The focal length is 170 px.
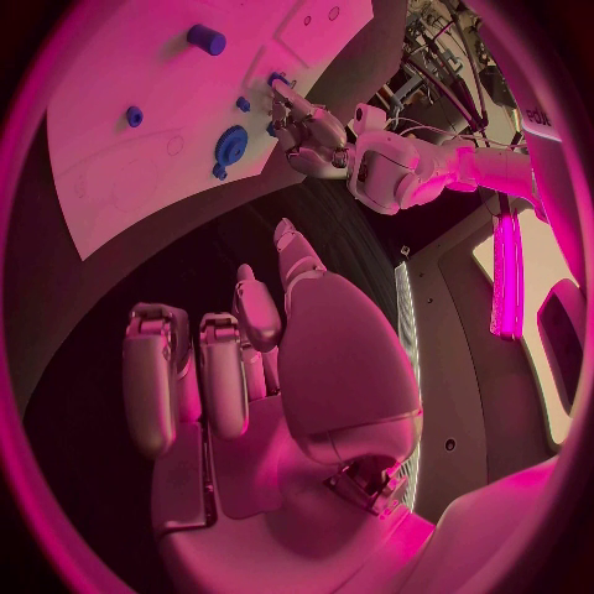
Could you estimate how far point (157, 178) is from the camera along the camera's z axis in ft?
0.497

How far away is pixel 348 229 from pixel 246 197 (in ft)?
4.716

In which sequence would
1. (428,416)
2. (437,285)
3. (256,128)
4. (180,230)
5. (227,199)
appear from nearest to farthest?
1. (256,128)
2. (180,230)
3. (227,199)
4. (428,416)
5. (437,285)

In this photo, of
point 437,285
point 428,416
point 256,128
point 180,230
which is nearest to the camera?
point 256,128

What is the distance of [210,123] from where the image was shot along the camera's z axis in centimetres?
15.7

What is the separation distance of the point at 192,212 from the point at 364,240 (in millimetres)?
1955

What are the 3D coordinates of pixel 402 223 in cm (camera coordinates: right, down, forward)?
(173.4, -92.7, 218.6)

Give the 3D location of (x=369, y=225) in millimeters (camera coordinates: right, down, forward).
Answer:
(1195, -886, 2340)

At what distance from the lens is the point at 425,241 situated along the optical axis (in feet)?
7.052

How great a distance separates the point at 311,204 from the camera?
4.078 ft

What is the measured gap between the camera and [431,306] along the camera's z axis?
146.6 cm

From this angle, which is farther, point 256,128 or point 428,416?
point 428,416

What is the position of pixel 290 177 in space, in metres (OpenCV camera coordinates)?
(-0.008, -0.367, 0.578)

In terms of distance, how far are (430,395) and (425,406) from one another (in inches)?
3.55

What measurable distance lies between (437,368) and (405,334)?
51.4 cm

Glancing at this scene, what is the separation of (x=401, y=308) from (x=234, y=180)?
2.135 m

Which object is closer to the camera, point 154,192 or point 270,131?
point 154,192

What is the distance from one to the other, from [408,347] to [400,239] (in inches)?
59.91

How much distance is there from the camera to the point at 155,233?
221 millimetres

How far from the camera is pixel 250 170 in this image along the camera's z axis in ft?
1.084

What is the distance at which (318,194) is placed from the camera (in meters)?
1.443

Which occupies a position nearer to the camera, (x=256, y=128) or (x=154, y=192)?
(x=154, y=192)

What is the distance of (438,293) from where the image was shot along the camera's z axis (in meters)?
1.472
